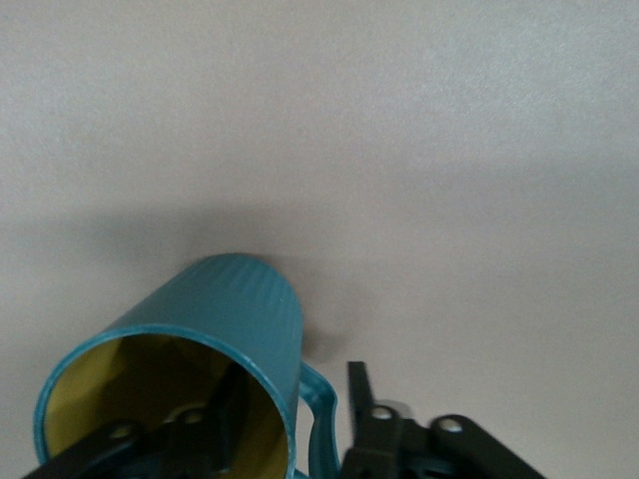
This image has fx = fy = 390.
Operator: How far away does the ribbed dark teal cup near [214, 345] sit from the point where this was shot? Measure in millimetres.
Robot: 114 mm
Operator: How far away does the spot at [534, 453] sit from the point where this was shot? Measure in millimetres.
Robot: 224 mm
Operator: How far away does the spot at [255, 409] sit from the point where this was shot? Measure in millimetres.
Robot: 158 mm
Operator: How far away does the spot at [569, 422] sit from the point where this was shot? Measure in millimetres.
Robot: 220 mm
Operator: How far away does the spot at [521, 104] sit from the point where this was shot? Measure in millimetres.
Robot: 184 mm
